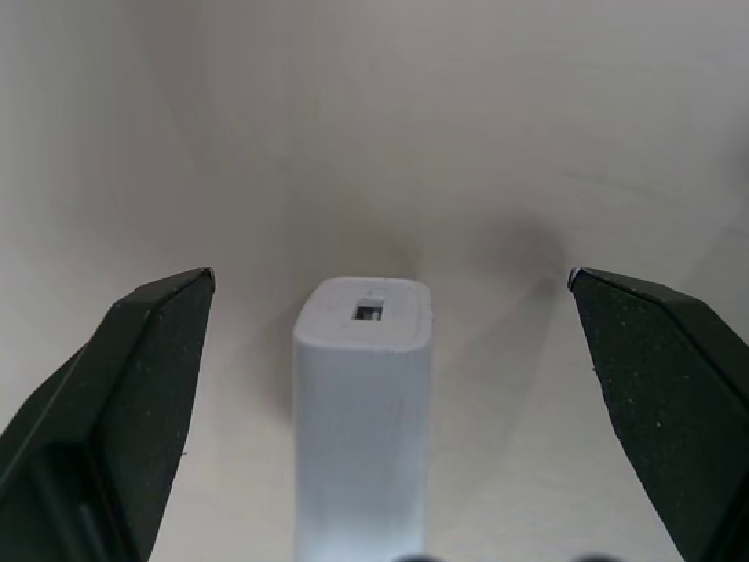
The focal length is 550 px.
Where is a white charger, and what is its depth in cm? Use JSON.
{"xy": [361, 334], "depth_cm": 9.1}
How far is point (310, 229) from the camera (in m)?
0.117
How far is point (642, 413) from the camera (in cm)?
8.0
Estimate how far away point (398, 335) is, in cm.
9.1
